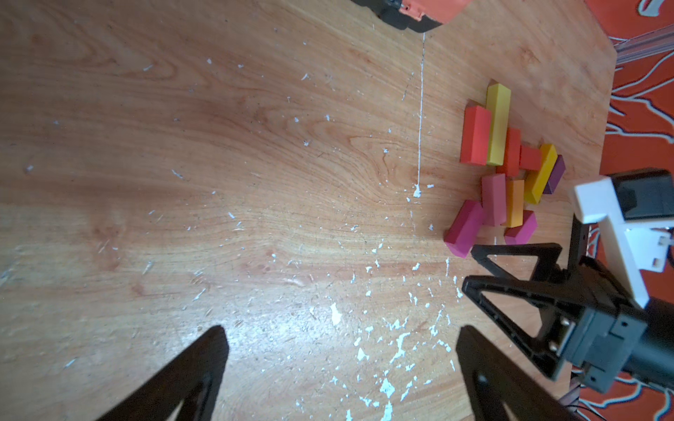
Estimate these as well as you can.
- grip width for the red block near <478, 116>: 3.2 centimetres
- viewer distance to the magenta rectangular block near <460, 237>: 26.8 centimetres
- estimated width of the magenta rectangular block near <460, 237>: 3.1 centimetres
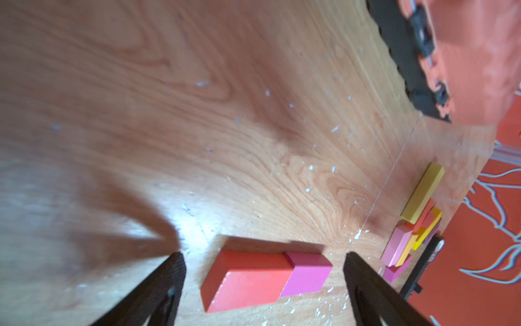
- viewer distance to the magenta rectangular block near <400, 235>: 27.8 centimetres
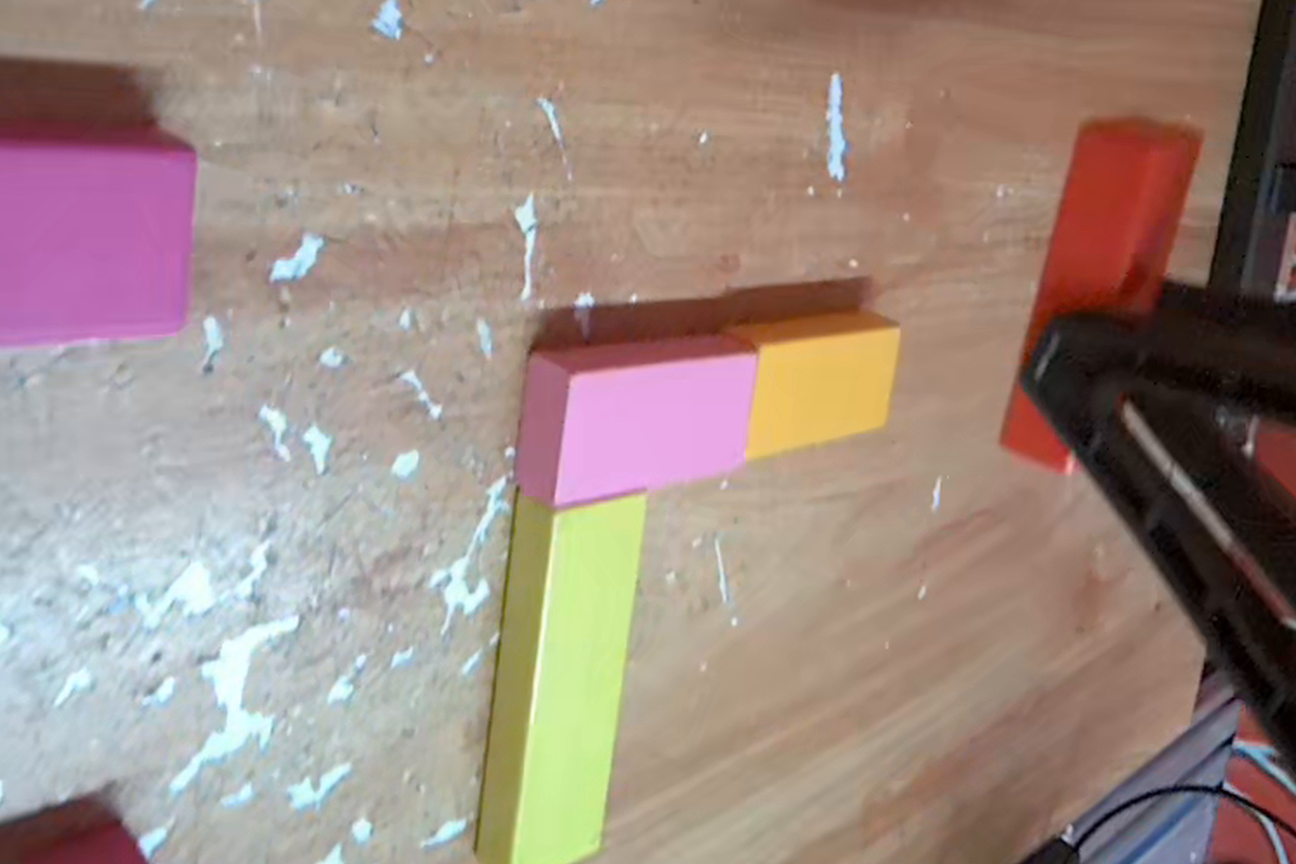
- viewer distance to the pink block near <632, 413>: 25.8 centimetres
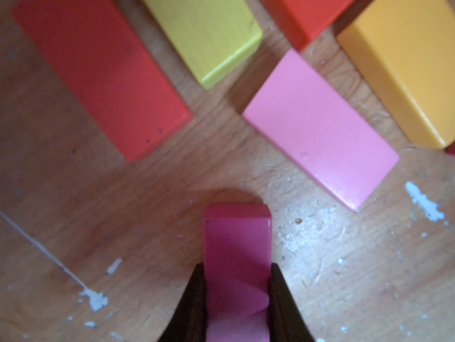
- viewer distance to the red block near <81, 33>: 6.4 centimetres
